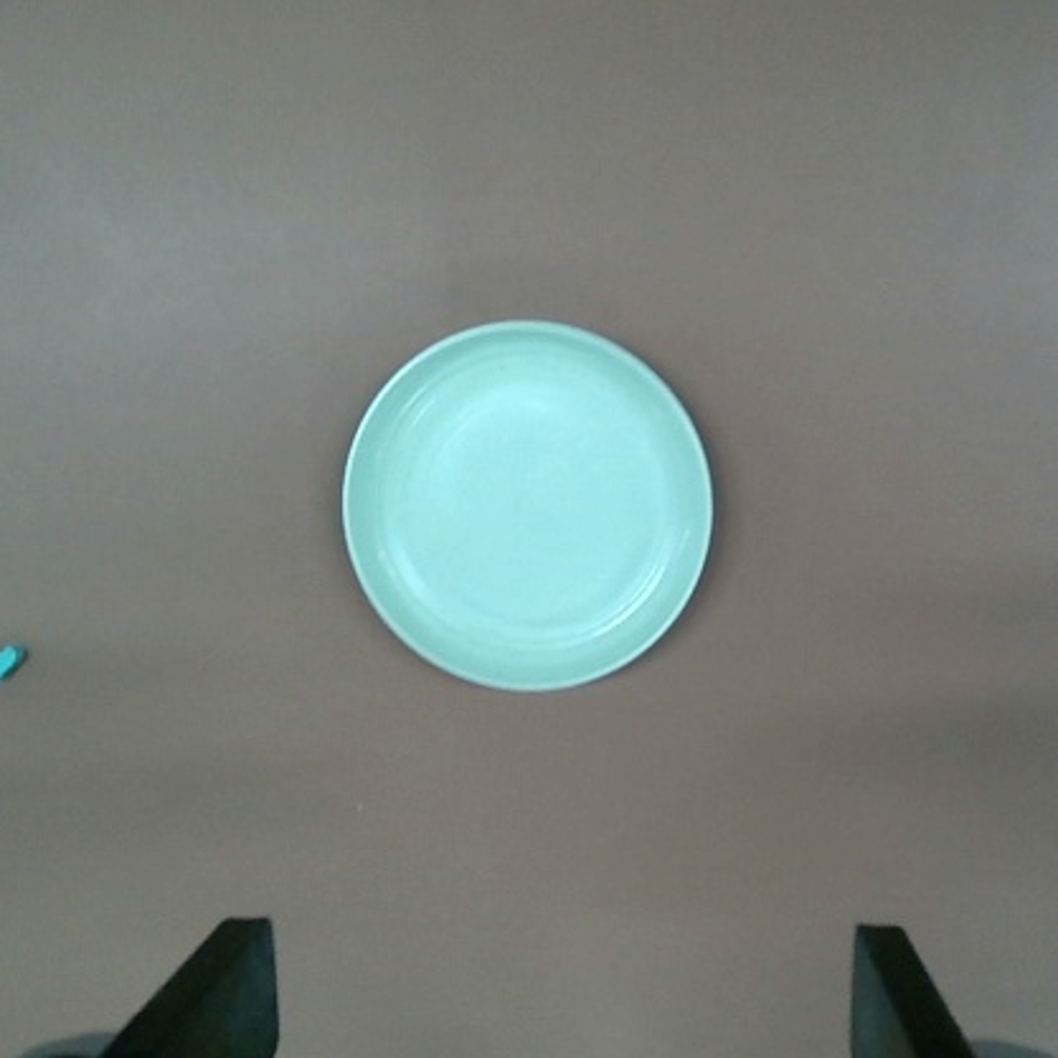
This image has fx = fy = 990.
Question: Tell me if the green plate at (531, 503) would slide into a 5 in opening without touching the sides.
Answer: no

